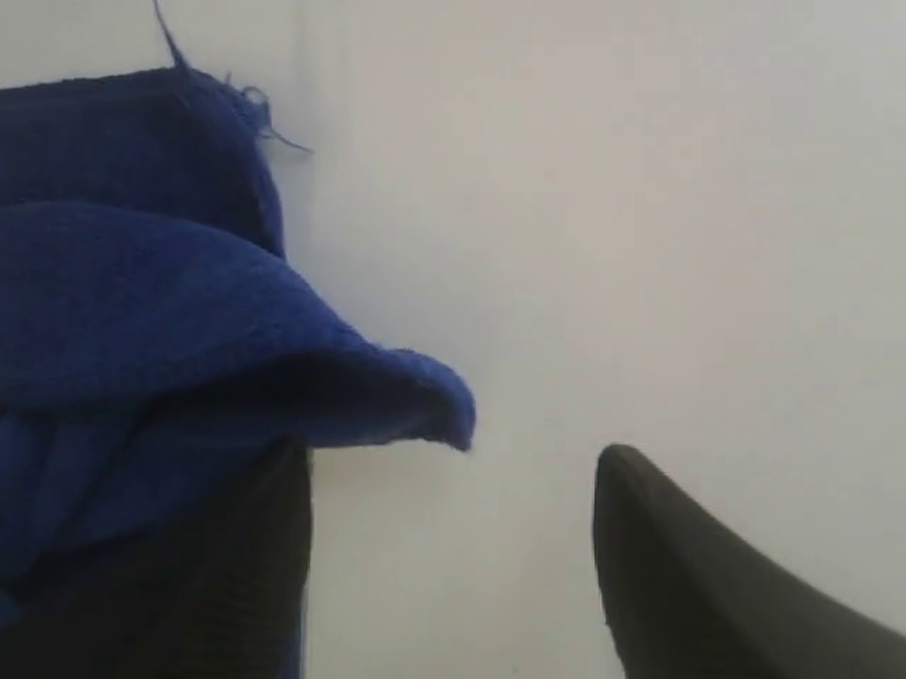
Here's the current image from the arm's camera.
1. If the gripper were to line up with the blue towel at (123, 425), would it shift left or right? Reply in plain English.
I'd say left.
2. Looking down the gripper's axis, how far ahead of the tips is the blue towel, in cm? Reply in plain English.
3.7 cm more.
